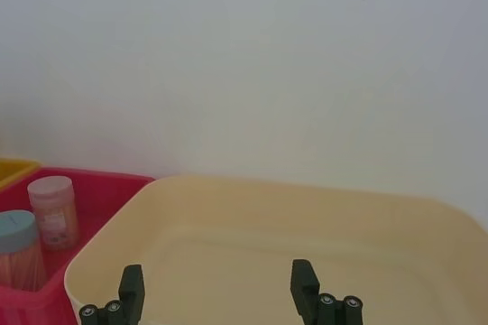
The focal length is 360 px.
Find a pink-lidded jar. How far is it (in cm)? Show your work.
Location: (50, 193)
Edge pixels: (47, 177), (64, 248)
Size in pixels = √((64 - 47)² + (248 - 177)²) = 73 px
Actual size ≈ 8.8 cm
Depth = focal length · actual size / size in pixels = 360 · 8.8 / 73 = 43.4 cm
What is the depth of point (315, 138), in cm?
39.5
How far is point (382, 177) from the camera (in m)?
0.392
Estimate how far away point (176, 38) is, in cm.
39.7
